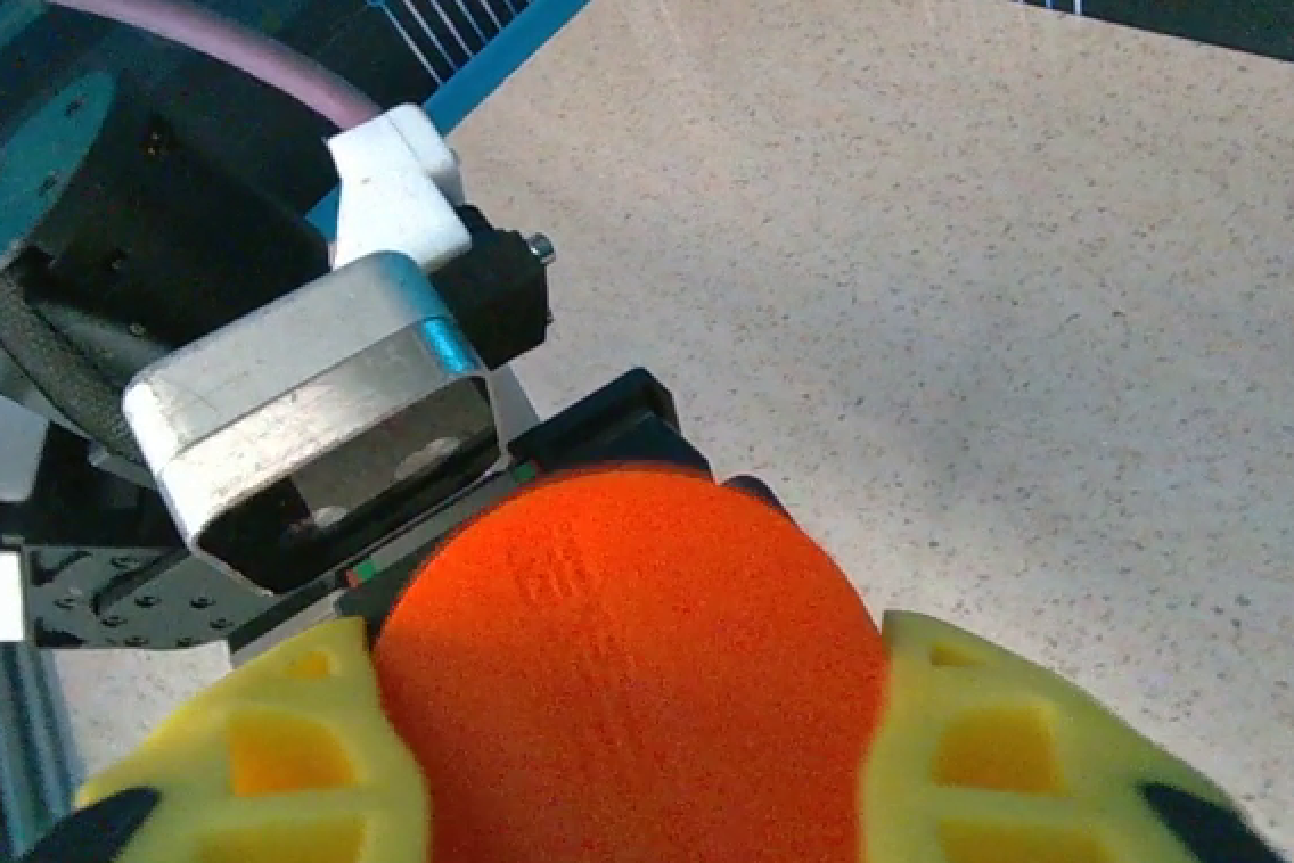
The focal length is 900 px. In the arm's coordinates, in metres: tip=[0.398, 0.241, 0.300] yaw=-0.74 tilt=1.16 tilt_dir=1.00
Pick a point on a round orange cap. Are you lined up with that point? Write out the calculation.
Round orange cap: at (623, 672)
Where the gripper would land if it went straight down: (643, 681)
Error right in the picture ≈ 0.003 m
Error up in the picture ≈ -0.004 m
Picture right, in the arm's axes = (cos(yaw), sin(yaw)) = (cos(-0.74), sin(-0.74)) = (0.738, -0.674)
Picture up, in the arm's axes = (-sin(yaw), cos(yaw)) = (0.674, 0.738)
Move = error right × picture right + error up × picture up = 0.003 × (0.738, -0.674) + (-0.004) × (0.674, 0.738) = (0.000, -0.005) m
Goal = tip + move = (0.398, 0.241) + (0.000, -0.005) = (0.398, 0.236) m
Length of the move = √(0.000² + (-0.005)²) = 0.005 m
Lined up (within 0.02 m)? 0.005 < 0.02, so yes
